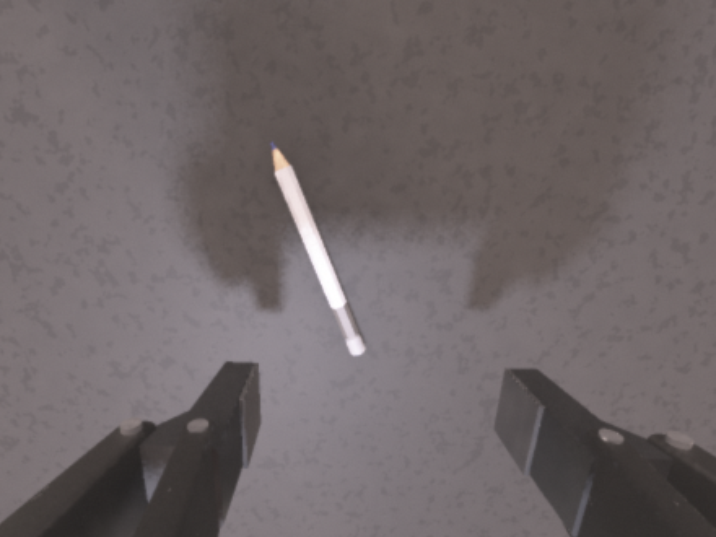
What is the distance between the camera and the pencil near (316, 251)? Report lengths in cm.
Estimated at 16.0 centimetres.

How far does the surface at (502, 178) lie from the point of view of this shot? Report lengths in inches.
Depth: 6.7 inches.

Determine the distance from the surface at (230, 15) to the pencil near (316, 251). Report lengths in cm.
approx 9.2 centimetres

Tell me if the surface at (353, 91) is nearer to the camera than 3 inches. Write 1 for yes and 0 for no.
0

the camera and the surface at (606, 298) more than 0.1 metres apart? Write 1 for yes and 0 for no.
1

